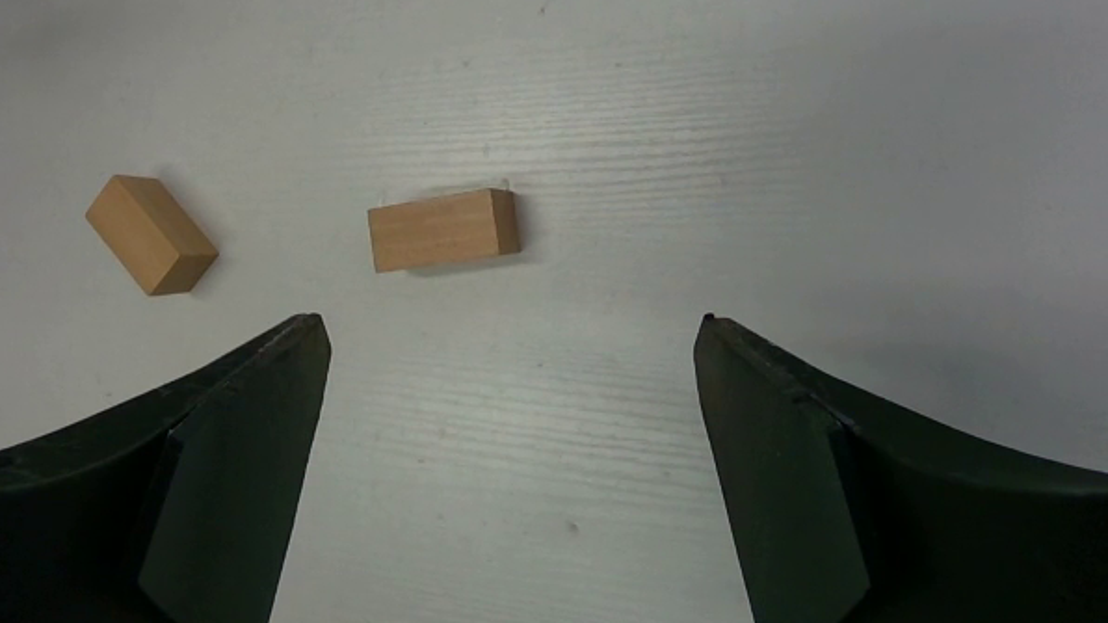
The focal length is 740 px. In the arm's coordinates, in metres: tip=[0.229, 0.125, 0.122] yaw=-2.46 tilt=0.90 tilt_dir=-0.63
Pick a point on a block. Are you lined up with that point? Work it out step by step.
Block: pixel (134, 212)
Spot straight below the gripper: (616, 288)
Error right in the image ≈ -0.199 m
Error up in the image ≈ 0.030 m
Image right, in the arm's axes = (cos(yaw), sin(yaw)) = (cos(-2.46), sin(-2.46)) = (-0.777, -0.630)
Image up, in the arm's axes = (-sin(yaw), cos(yaw)) = (0.630, -0.777)
Move = error right × image right + error up × image up = -0.199 × (-0.777, -0.630) + 0.030 × (0.630, -0.777) = (0.174, 0.102) m
Target = tip + move = (0.229, 0.125) + (0.174, 0.102) = (0.403, 0.227) m
Distance to move = √(0.174² + 0.102²) = 0.202 m
Lined up (within 0.02 m)? 0.202 ≥ 0.02, so no
